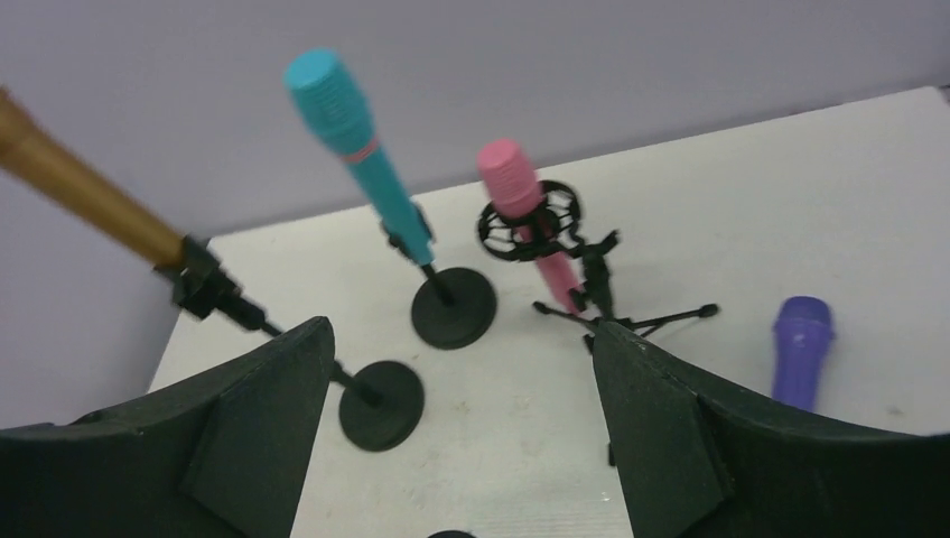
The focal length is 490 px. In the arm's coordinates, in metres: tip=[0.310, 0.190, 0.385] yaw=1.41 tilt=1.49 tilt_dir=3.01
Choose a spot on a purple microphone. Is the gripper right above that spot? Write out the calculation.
Purple microphone: at (802, 330)
Spot straight below the gripper: (607, 513)
Error right in the image ~ 0.201 m
Error up in the image ~ 0.134 m
Image right, in the arm's axes = (cos(yaw), sin(yaw)) = (cos(1.41), sin(1.41)) = (0.160, 0.987)
Image up, in the arm's axes = (-sin(yaw), cos(yaw)) = (-0.987, 0.160)
Move = error right * image right + error up * image up = 0.201 * (0.160, 0.987) + 0.134 * (-0.987, 0.160) = (-0.100, 0.220) m
Target = tip + move = (0.310, 0.190) + (-0.100, 0.220) = (0.210, 0.410) m
Length of the move = sqrt((-0.100)**2 + 0.220**2) = 0.242 m
Lined up (within 0.02 m)? 0.242 >= 0.02, so no
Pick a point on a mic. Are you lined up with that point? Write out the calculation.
Mic: at (327, 98)
Spot straight below the gripper: (607, 513)
Error right in the image ~ -0.099 m
Error up in the image ~ 0.189 m
Image right, in the arm's axes = (cos(yaw), sin(yaw)) = (cos(1.41), sin(1.41)) = (0.160, 0.987)
Image up, in the arm's axes = (-sin(yaw), cos(yaw)) = (-0.987, 0.160)
Move = error right * image right + error up * image up = -0.099 * (0.160, 0.987) + 0.189 * (-0.987, 0.160) = (-0.202, -0.067) m
Target = tip + move = (0.310, 0.190) + (-0.202, -0.067) = (0.108, 0.123) m
Length of the move = sqrt((-0.202)**2 + (-0.067)**2) = 0.213 m
Lined up (within 0.02 m)? 0.213 >= 0.02, so no
